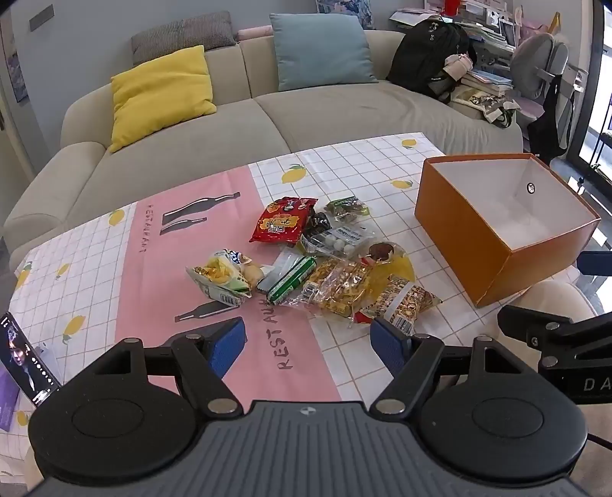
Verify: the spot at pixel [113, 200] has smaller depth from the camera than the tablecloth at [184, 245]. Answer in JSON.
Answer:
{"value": false}
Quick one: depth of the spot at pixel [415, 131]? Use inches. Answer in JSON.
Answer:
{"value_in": 31.3}
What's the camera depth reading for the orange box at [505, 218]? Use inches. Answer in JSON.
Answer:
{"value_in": 18.6}
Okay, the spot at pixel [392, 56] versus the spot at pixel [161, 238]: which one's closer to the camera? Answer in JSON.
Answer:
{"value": "spot at pixel [161, 238]"}
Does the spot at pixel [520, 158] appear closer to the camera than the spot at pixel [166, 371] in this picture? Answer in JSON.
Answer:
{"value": false}
